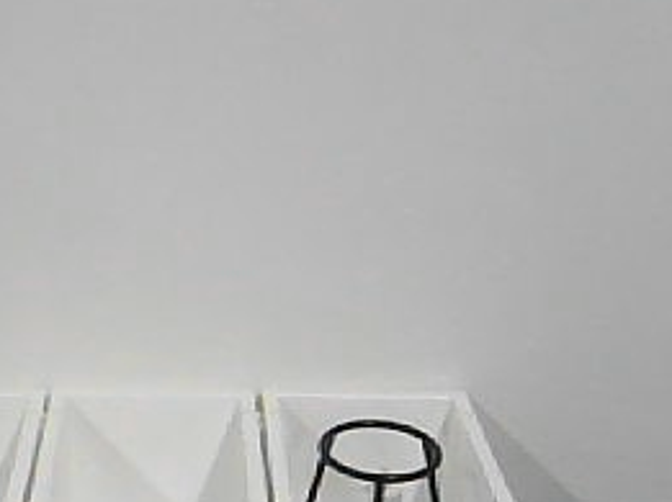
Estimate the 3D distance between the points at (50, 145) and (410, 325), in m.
0.292
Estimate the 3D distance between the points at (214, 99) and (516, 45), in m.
0.206
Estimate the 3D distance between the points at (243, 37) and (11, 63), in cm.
15.7
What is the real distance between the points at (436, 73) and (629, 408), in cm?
30.4
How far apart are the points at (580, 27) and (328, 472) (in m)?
0.361
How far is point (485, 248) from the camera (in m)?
0.909
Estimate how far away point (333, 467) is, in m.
0.959
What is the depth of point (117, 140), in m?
0.882
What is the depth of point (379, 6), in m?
0.842
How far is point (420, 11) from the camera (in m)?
0.844
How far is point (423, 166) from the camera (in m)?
0.883
